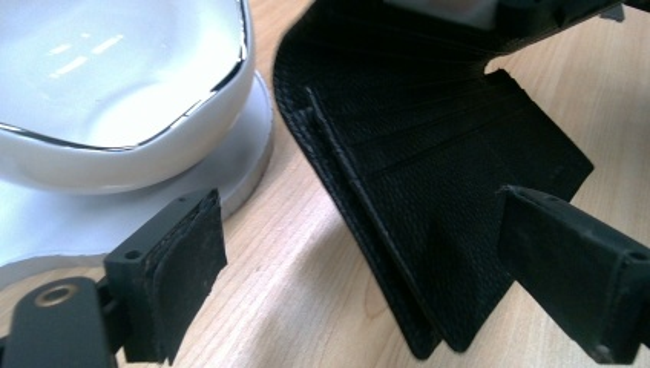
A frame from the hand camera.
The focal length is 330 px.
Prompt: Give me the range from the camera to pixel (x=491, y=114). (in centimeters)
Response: ~18 centimeters

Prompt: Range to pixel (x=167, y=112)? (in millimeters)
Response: ~198 millimeters

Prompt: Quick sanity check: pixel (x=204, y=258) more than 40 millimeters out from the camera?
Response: yes

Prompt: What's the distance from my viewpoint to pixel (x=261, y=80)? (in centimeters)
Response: ~22 centimeters

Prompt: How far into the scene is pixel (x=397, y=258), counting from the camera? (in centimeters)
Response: ~10 centimeters

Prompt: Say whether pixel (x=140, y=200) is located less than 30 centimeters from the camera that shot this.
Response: yes

